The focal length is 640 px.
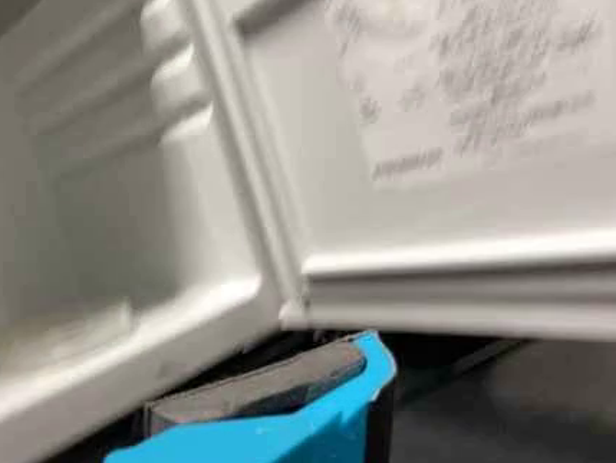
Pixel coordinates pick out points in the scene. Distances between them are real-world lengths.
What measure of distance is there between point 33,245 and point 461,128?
0.49 m

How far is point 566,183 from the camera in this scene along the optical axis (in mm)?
283

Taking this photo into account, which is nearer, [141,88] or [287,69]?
[287,69]

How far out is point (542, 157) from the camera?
289 mm

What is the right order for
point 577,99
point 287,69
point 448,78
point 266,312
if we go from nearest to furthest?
1. point 577,99
2. point 448,78
3. point 287,69
4. point 266,312

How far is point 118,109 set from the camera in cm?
55.6

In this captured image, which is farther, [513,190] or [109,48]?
[109,48]

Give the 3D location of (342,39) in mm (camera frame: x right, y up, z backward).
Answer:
(19, 105, -364)

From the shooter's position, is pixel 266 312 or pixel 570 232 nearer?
pixel 570 232

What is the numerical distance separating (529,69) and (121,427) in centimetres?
30.5

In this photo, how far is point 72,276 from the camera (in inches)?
26.68

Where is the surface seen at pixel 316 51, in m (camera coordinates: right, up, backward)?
(0.005, 0.105, -0.384)

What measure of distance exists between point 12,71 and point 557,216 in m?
0.56

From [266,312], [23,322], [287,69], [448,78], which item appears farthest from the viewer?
[23,322]

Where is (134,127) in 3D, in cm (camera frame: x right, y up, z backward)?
(-14.6, 8.8, -54.7)

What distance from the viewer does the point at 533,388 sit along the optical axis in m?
0.37

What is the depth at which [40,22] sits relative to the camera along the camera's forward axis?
59.6 cm

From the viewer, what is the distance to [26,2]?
581 millimetres

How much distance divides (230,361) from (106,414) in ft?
0.34

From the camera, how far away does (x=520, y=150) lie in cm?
29.6

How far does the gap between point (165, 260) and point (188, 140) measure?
0.12m

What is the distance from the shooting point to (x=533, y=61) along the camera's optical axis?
279mm

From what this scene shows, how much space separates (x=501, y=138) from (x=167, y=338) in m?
0.25
